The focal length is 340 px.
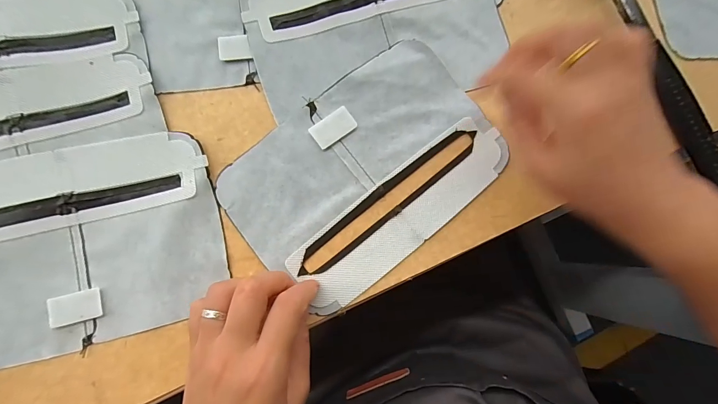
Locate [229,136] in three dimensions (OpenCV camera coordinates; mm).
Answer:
(-95, -48, 252)

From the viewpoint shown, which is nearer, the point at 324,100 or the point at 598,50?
the point at 598,50

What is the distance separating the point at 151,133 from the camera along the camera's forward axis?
0.794 feet

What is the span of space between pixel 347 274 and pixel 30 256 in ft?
0.69

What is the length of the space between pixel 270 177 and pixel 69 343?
0.17 m

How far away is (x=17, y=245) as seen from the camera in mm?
222

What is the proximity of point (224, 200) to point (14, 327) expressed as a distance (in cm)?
15.2

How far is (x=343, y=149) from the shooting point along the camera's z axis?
9.94 inches

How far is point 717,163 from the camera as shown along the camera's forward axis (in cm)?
26.0

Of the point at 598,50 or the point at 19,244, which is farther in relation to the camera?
the point at 19,244

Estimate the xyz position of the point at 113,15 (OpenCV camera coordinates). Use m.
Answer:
(-0.179, -0.136, 0.248)

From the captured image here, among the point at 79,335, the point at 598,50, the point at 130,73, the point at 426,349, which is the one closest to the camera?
the point at 598,50

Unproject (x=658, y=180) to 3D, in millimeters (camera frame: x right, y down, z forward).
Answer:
(163, -12, 186)

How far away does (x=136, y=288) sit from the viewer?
22.6 centimetres

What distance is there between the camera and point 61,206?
227mm

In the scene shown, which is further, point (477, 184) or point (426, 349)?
point (426, 349)

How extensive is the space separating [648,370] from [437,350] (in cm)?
80.6

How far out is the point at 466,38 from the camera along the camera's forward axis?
10.79 inches

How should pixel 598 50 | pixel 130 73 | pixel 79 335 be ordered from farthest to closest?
pixel 130 73 > pixel 79 335 > pixel 598 50

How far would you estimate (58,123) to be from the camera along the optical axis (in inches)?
9.31

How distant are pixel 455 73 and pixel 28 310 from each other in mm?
341

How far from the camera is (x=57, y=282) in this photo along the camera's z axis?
224 millimetres

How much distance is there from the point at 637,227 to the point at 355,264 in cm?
17.1
